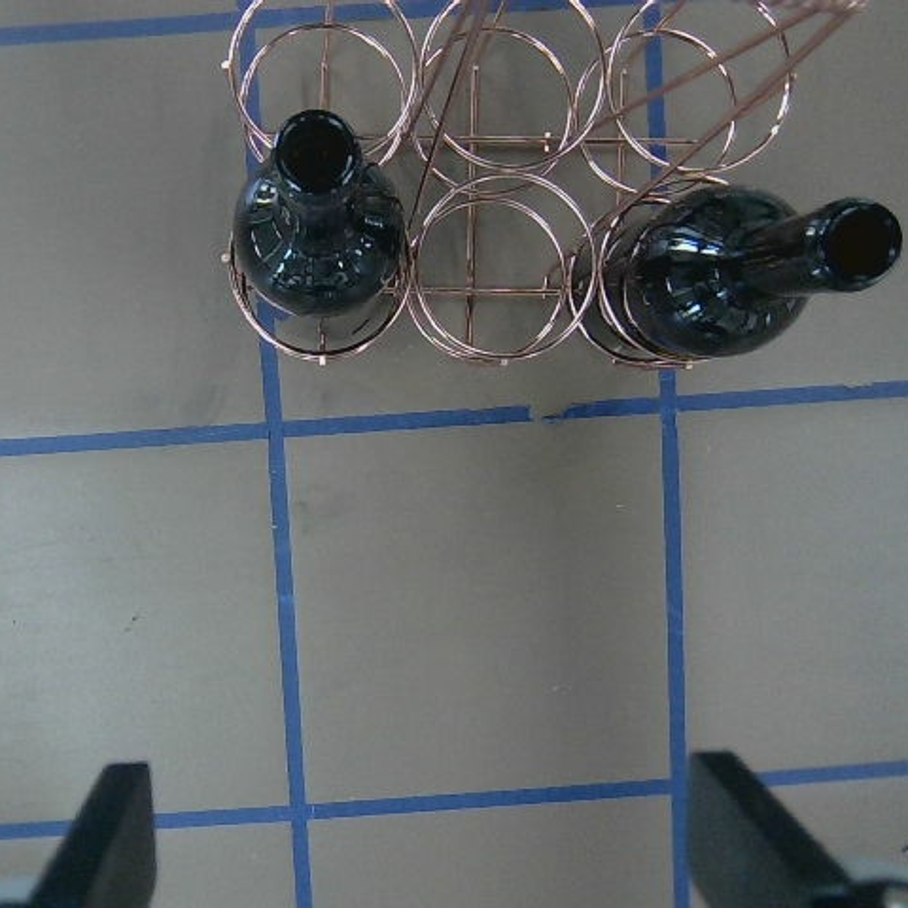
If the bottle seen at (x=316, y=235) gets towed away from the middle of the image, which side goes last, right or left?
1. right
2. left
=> 1
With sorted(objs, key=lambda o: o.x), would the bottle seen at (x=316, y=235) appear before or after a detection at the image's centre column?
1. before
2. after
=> 1
